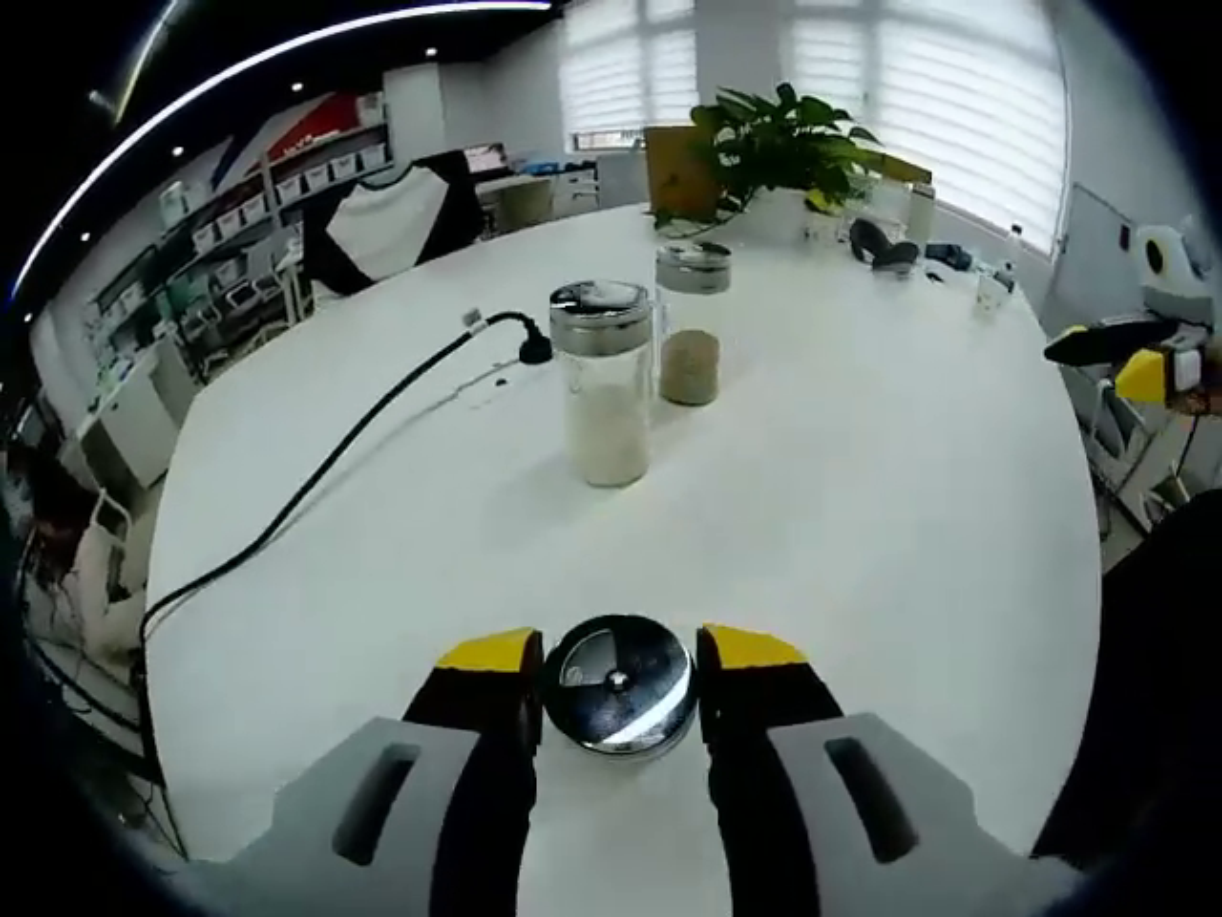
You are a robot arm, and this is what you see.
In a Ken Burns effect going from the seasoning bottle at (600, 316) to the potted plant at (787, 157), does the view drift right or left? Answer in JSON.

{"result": "right"}

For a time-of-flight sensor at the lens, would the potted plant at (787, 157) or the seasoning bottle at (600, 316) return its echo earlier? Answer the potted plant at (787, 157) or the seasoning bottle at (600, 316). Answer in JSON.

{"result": "the seasoning bottle"}

